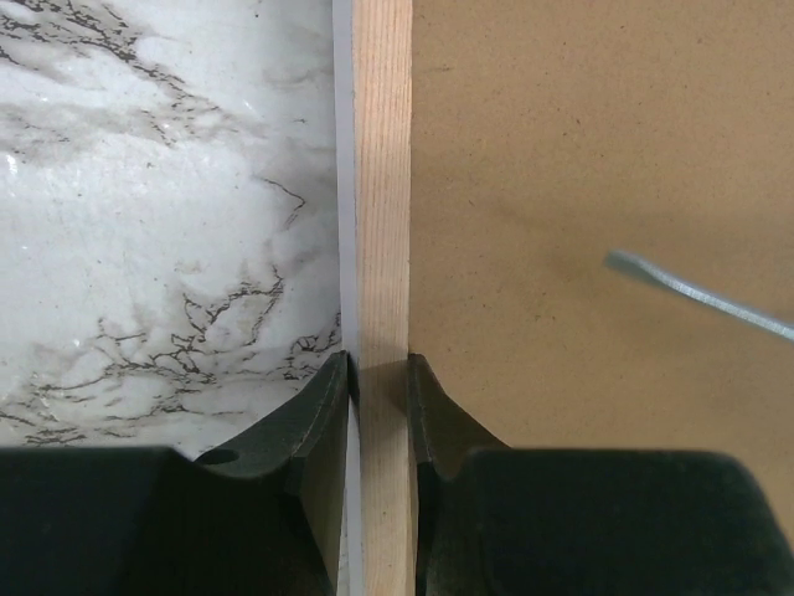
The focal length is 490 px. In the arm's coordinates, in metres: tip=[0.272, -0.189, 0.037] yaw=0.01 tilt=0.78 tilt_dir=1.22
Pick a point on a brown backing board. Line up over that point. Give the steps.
Brown backing board: at (583, 129)
Going straight down, the gripper lands at: (379, 365)
Gap right in the image: about 0.069 m
Gap up in the image: about 0.073 m
Image right, in the arm's axes = (cos(yaw), sin(yaw)) = (cos(0.01), sin(0.01)) = (1.000, 0.010)
Image up, in the arm's axes = (-sin(yaw), cos(yaw)) = (-0.010, 1.000)
Move = gap right * image right + gap up * image up = 0.069 * (1.000, 0.010) + 0.073 * (-0.010, 1.000) = (0.068, 0.074) m
New position = tip + move = (0.272, -0.189) + (0.068, 0.074) = (0.340, -0.115) m
Length of the move = sqrt(0.068^2 + 0.074^2) = 0.100 m
Already lined up (within 0.02 m)? 0.100 >= 0.02, so no
